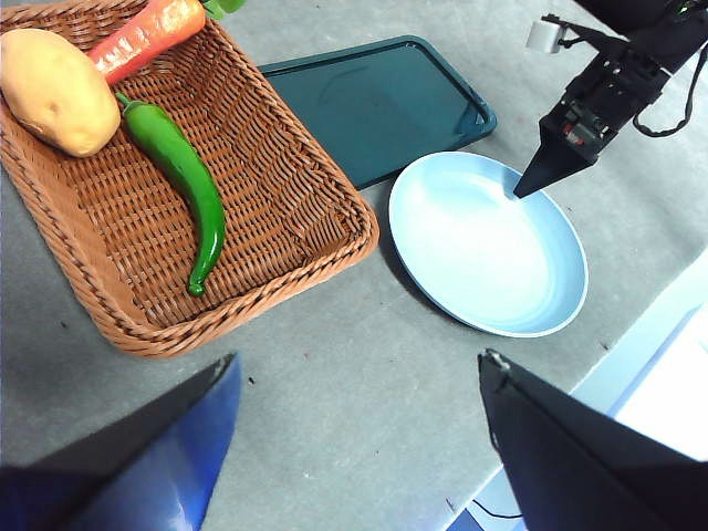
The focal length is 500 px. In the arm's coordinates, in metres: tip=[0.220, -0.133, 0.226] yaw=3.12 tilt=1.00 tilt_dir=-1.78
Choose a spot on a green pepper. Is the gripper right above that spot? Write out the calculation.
Green pepper: pixel (183, 178)
Going straight down, the gripper lands at: (263, 512)
Error right in the picture: about -0.088 m
Error up in the picture: about 0.209 m
Picture right, in the arm's axes = (cos(yaw), sin(yaw)) = (cos(3.12), sin(3.12)) = (-1.000, 0.022)
Picture up, in the arm's axes = (-sin(yaw), cos(yaw)) = (-0.022, -1.000)
Move = error right * picture right + error up * picture up = -0.088 * (-1.000, 0.022) + 0.209 * (-0.022, -1.000) = (0.083, -0.211) m
New position = tip + move = (0.220, -0.133) + (0.083, -0.211) = (0.303, -0.344) m
Length of the move = sqrt(0.083^2 + (-0.211)^2) = 0.227 m
Lined up (within 0.02 m)? 0.227 >= 0.02, so no
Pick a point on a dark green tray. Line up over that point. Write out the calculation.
Dark green tray: pixel (376, 100)
Going straight down, the gripper lands at: (263, 512)
Error right in the picture: about 0.072 m
Error up in the picture: about 0.396 m
Picture right, in the arm's axes = (cos(yaw), sin(yaw)) = (cos(3.12), sin(3.12)) = (-1.000, 0.022)
Picture up, in the arm's axes = (-sin(yaw), cos(yaw)) = (-0.022, -1.000)
Move = error right * picture right + error up * picture up = 0.072 * (-1.000, 0.022) + 0.396 * (-0.022, -1.000) = (-0.081, -0.394) m
New position = tip + move = (0.220, -0.133) + (-0.081, -0.394) = (0.139, -0.527) m
Length of the move = sqrt((-0.081)^2 + (-0.394)^2) = 0.402 m
Lined up before the move (within 0.02 m)? 0.402 >= 0.02, so no
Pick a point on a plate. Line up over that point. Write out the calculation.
Plate: pixel (487, 249)
Going straight down, the gripper lands at: (263, 512)
Error right in the picture: about 0.182 m
Error up in the picture: about 0.230 m
Picture right, in the arm's axes = (cos(yaw), sin(yaw)) = (cos(3.12), sin(3.12)) = (-1.000, 0.022)
Picture up, in the arm's axes = (-sin(yaw), cos(yaw)) = (-0.022, -1.000)
Move = error right * picture right + error up * picture up = 0.182 * (-1.000, 0.022) + 0.230 * (-0.022, -1.000) = (-0.187, -0.226) m
New position = tip + move = (0.220, -0.133) + (-0.187, -0.226) = (0.033, -0.359) m
Length of the move = sqrt((-0.187)^2 + (-0.226)^2) = 0.293 m
Lined up before the move (within 0.02 m)? 0.293 >= 0.02, so no
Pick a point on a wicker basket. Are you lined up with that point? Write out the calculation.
Wicker basket: pixel (322, 194)
Going straight down, the gripper lands at: (263, 512)
Error right in the picture: about 0.014 m
Error up in the picture: about 0.212 m
Picture right, in the arm's axes = (cos(yaw), sin(yaw)) = (cos(3.12), sin(3.12)) = (-1.000, 0.022)
Picture up, in the arm's axes = (-sin(yaw), cos(yaw)) = (-0.022, -1.000)
Move = error right * picture right + error up * picture up = 0.014 * (-1.000, 0.022) + 0.212 * (-0.022, -1.000) = (-0.019, -0.212) m
New position = tip + move = (0.220, -0.133) + (-0.019, -0.212) = (0.201, -0.345) m
Length of the move = sqrt((-0.019)^2 + (-0.212)^2) = 0.213 m
Lined up (within 0.02 m)? 0.213 >= 0.02, so no
